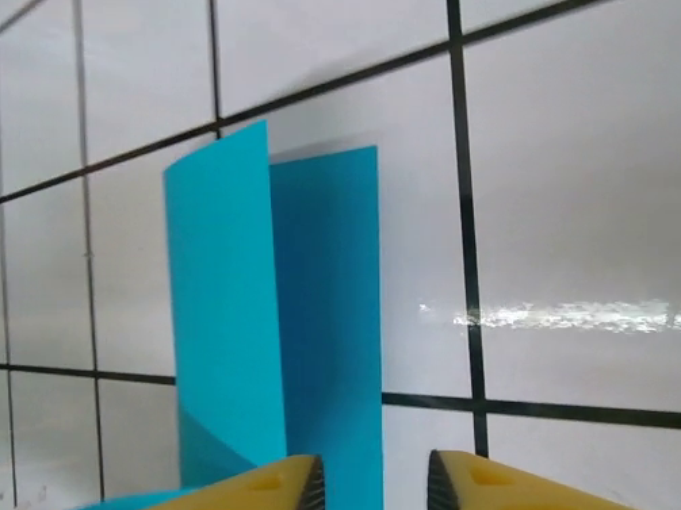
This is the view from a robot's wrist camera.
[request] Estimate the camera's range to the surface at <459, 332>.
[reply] 14.6 cm.
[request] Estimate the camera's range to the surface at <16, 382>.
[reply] 31.6 cm.
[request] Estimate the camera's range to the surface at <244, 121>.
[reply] 20.0 cm.
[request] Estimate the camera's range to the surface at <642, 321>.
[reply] 11.9 cm.
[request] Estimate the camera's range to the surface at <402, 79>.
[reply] 15.9 cm.
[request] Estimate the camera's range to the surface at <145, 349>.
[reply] 23.8 cm.
